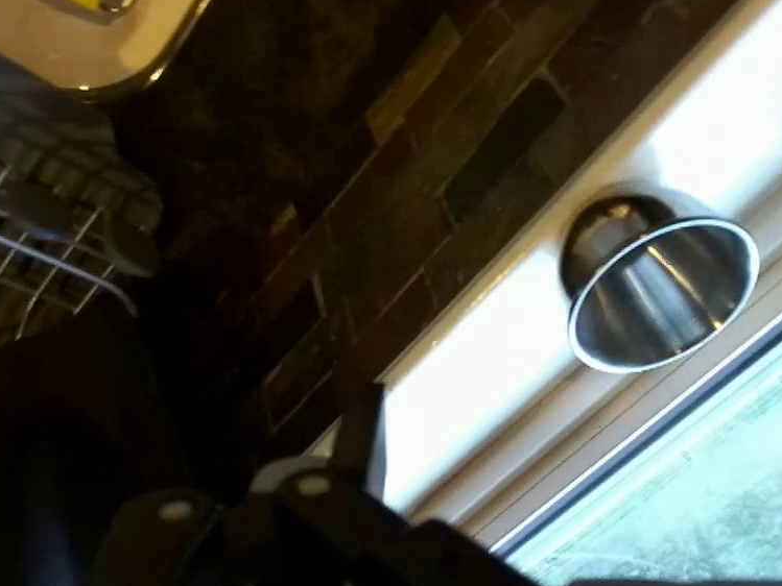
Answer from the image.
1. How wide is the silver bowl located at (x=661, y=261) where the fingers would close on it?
around 8.6 centimetres
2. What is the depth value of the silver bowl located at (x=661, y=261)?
around 37.6 centimetres
